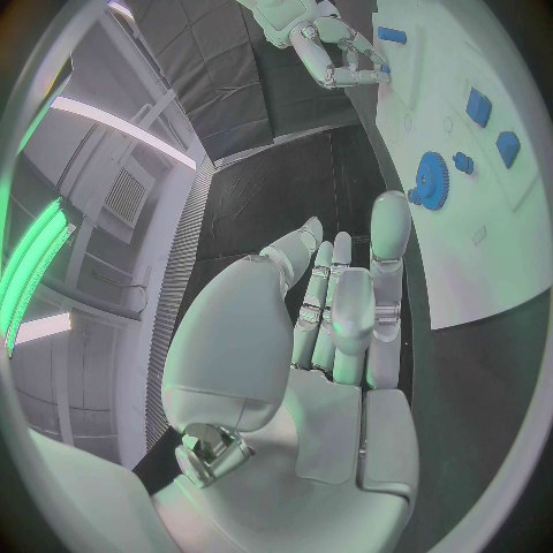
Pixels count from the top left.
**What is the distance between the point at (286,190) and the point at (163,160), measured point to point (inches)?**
93.8 inches

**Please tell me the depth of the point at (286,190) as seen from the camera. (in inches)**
39.2 inches

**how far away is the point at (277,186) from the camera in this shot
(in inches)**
41.0 inches

